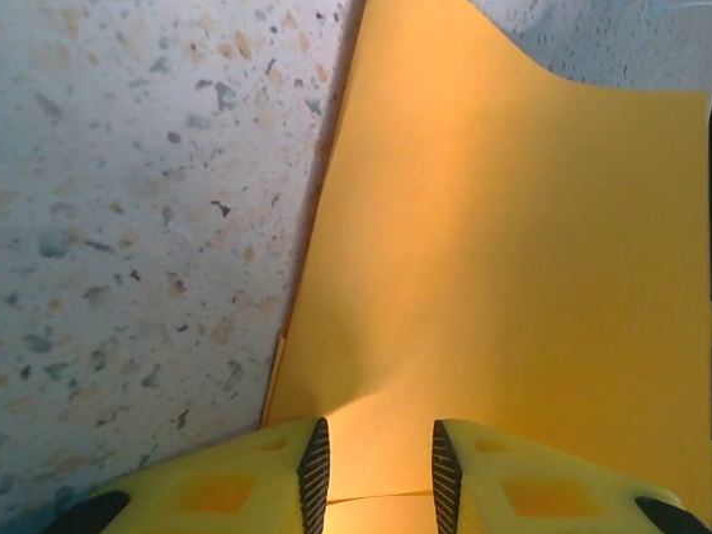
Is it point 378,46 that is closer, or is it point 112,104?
point 112,104

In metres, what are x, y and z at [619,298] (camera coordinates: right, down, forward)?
(0.061, 0.007, 0.112)

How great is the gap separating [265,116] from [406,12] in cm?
3.6

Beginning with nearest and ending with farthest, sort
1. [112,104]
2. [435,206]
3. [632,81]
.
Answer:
[112,104], [435,206], [632,81]

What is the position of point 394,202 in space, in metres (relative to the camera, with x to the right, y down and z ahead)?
(0.008, -0.013, 0.097)

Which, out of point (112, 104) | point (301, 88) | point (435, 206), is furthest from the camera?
point (435, 206)

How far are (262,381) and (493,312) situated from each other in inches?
2.25

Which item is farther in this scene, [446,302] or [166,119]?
[446,302]

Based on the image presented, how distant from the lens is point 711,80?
443mm

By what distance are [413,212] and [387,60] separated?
3.0 centimetres

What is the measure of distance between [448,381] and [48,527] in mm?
78

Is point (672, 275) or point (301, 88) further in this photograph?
point (672, 275)

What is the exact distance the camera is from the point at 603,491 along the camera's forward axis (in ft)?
0.20

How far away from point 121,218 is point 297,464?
1.61 inches

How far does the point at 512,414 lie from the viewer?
0.11 m

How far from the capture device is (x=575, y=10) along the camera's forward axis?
15.2 centimetres

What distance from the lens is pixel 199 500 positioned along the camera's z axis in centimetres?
6.7

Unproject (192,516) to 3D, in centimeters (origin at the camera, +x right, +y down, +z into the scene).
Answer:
(-2.0, 3.0, 6.0)

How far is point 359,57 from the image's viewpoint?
0.275ft

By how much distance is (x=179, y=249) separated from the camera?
0.07 metres

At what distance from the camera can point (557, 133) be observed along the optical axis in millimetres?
122

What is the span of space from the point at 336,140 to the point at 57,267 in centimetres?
4.7

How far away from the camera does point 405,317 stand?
0.10 meters
